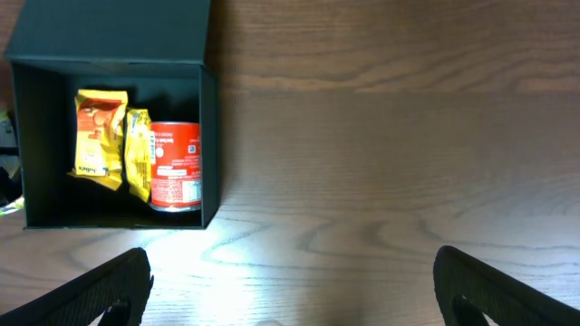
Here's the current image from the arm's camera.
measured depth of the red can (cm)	33
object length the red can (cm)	10
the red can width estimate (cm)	5
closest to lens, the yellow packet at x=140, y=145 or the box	box
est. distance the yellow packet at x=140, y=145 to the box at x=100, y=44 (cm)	11
